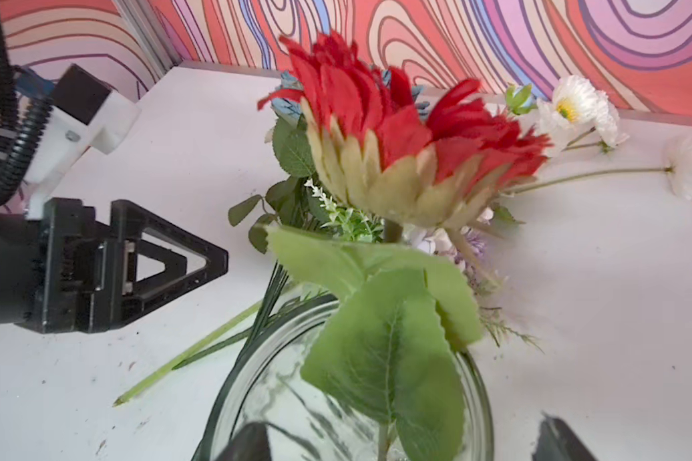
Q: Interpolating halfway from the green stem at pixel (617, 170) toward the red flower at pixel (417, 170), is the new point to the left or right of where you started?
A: left
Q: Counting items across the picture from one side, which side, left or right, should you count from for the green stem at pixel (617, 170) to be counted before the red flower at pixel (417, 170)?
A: right
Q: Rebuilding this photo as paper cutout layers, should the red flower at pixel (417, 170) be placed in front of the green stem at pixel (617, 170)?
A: yes
